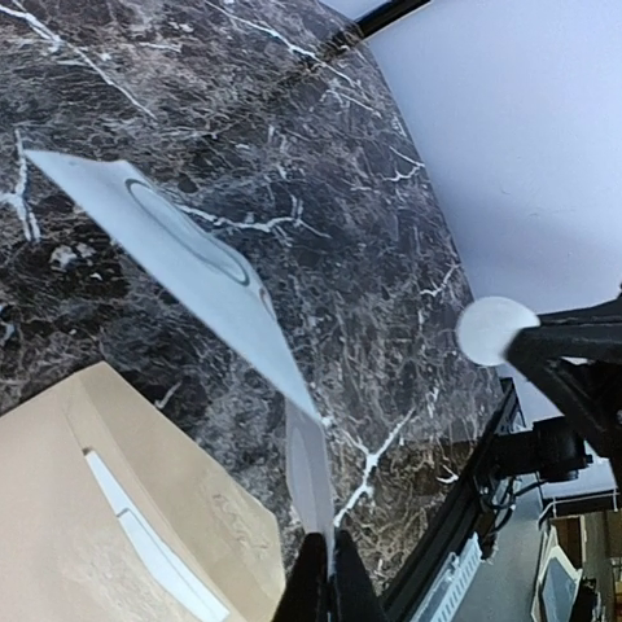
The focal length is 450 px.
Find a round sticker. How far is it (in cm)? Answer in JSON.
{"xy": [494, 331], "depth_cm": 15.0}
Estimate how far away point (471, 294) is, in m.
0.696
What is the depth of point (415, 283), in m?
0.534
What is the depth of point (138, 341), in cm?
23.6
